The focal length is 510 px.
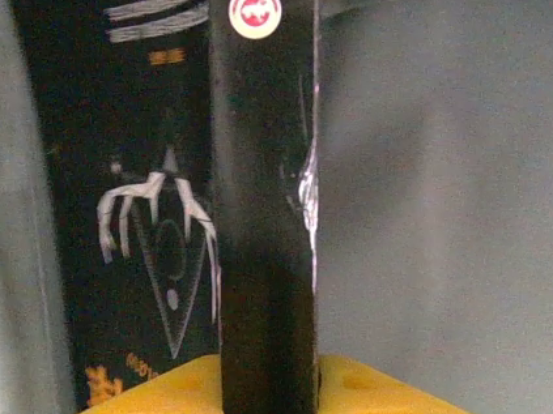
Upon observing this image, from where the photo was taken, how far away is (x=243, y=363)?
0.215ft

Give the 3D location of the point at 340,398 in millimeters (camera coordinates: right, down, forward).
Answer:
(9, 28, 75)

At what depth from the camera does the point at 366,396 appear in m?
0.07

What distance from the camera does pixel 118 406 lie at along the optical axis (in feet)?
0.24

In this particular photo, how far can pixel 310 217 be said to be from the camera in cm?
6.3

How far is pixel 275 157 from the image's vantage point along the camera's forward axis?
0.06 meters

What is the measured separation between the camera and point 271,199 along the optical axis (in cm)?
6.4

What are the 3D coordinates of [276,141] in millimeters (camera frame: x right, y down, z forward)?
(0, -8, 62)

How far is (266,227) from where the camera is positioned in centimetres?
6.4

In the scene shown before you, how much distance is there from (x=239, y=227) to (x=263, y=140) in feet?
0.04

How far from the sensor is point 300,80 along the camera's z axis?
0.199ft

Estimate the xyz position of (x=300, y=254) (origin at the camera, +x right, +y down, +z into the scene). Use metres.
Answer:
(0.003, 0.006, 0.064)

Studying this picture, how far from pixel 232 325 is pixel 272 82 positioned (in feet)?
0.10

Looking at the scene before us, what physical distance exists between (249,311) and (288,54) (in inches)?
1.27

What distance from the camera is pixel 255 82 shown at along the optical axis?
0.199ft
